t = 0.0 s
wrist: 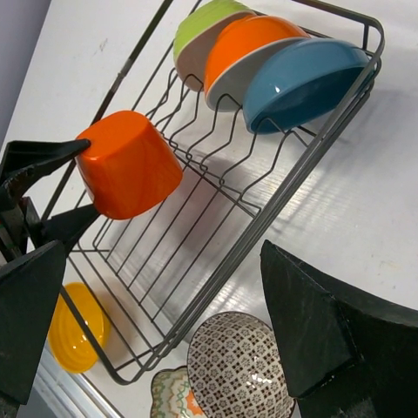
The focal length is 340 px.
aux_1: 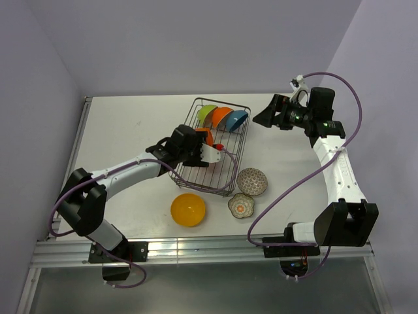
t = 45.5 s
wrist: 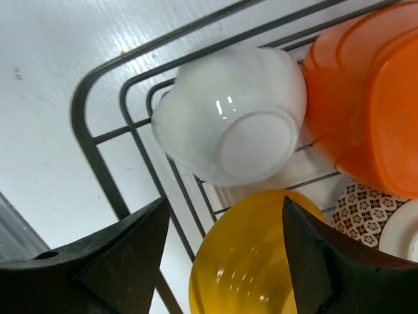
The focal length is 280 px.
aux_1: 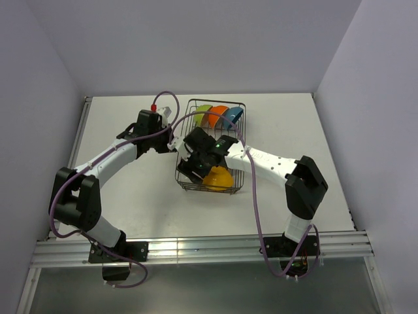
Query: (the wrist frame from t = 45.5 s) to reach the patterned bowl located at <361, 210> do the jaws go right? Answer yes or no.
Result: yes
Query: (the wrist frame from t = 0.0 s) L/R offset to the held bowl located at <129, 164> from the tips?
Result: About 4.0 centimetres left.
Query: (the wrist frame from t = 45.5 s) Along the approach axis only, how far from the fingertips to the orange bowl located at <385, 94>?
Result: 2.4 centimetres along the approach axis.
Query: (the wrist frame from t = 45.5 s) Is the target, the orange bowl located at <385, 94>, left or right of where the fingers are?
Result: Right for the orange bowl located at <385, 94>.
